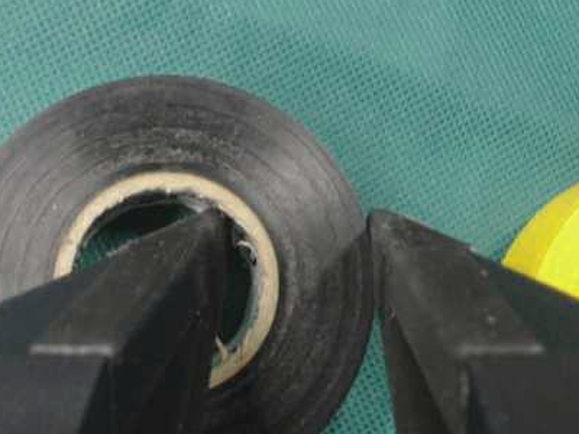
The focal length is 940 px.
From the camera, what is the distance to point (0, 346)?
89mm

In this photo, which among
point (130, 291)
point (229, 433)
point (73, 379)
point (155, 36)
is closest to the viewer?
point (73, 379)

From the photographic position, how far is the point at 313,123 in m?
0.17

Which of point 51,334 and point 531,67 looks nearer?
point 51,334

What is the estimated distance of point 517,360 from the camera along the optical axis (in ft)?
0.28

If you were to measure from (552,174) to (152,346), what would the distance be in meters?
0.11

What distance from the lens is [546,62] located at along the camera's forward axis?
0.18m

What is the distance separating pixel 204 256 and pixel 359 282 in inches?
1.09

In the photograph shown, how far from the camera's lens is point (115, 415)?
8.8cm

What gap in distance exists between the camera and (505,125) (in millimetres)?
181

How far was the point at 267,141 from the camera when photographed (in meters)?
0.14

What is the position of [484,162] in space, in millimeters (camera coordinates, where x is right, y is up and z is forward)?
(37, 10, 180)

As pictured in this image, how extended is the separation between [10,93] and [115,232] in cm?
3.1

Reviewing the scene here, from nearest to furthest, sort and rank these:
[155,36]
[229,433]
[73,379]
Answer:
[73,379], [229,433], [155,36]

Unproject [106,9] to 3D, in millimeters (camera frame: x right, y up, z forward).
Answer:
(-33, 37, 167)

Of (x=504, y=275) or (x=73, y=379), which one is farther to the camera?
(x=504, y=275)

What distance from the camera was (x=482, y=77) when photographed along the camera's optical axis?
181 millimetres

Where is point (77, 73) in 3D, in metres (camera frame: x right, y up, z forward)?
(-0.037, 0.025, 0.165)

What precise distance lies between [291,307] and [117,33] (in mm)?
61

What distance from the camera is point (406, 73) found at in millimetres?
178

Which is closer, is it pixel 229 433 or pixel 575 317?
pixel 575 317

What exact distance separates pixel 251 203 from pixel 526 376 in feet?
0.22

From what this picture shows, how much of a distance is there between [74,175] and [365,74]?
2.47 inches
